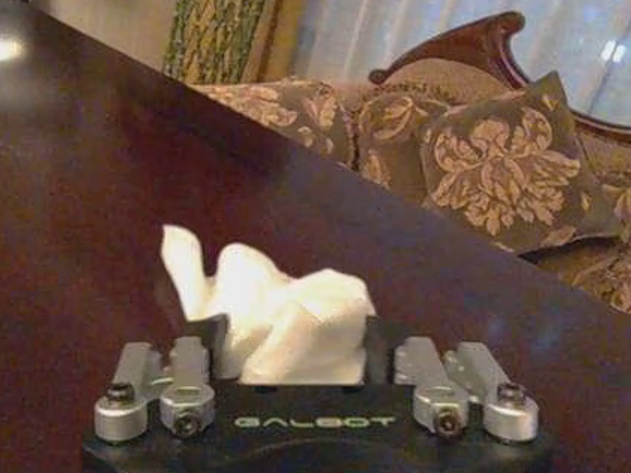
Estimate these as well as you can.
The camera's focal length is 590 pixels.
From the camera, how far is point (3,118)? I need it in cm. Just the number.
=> 37
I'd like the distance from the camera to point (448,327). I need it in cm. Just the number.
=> 28
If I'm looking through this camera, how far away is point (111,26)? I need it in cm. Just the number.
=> 258
